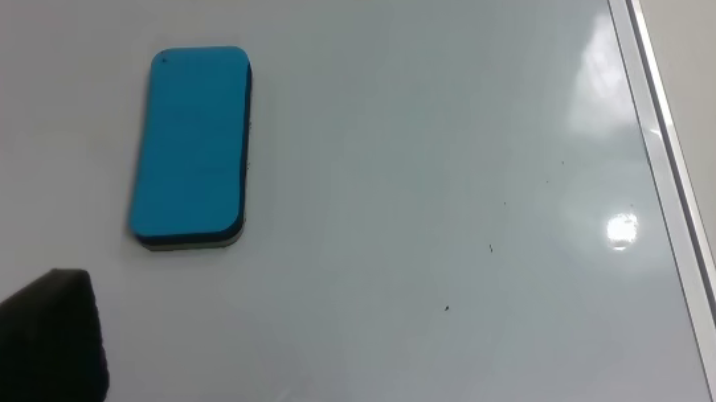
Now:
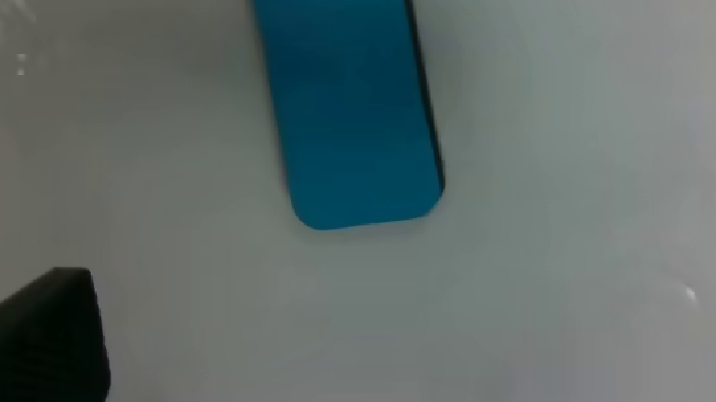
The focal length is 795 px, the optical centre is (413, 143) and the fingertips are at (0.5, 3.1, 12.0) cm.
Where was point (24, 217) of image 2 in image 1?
out of view
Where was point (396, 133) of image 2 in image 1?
[218, 184]
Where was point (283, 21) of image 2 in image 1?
[163, 115]
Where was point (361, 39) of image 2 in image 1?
[211, 130]
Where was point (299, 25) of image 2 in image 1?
[173, 118]
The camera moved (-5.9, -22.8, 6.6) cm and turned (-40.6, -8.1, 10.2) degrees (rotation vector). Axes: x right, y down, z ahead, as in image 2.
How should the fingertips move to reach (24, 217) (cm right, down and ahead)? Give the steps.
Same point in image 1: out of view, so can't triangulate
Estimated depth ≈ 28.5 cm
Right of the camera ≈ -13.8 cm
Down from the camera ≈ 2.6 cm
From the fingertips = (right, down, depth) - fingertips = (-13.8, 2.6, 28.5) - (0.5, 3.1, 12.0) = (-14.3, -0.5, 16.5) cm
Would closing now pinch that exact spot? no
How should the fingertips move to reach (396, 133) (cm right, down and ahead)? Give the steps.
Same point in image 1: (218, 184)
Lens distortion: small
Without the rotation = (218, 184) rotated by (40.6, 8.1, -10.2) degrees = (260, -423)
Disparity in y = -423 - 133 = -556 px
Pixels from centre = -423 - 143 = -566 px
Depth = (focal length * move down - pixels from centre * move ahead) / disparity = (795 * (-22.8) - (-566) * 6.6) / (-556) = (-18126 - (-3735.6)) / (-556) = -14390.4 / (-556) = 25.9 cm
Right of the camera = (x - centre x) * depth / focal length = (396 - 413) * 25.9 / 795 = -0.6 cm
Down from the camera = (y - centre y) * depth / focal length = (133 - 143) * 25.9 / 795 = -0.3 cm
From the fingertips = (right, down, depth) - fingertips = (-0.6, -0.3, 25.9) - (0.5, 3.1, 12.0) = (-1.1, -3.4, 13.9) cm
Would closing now pinch that exact spot? no
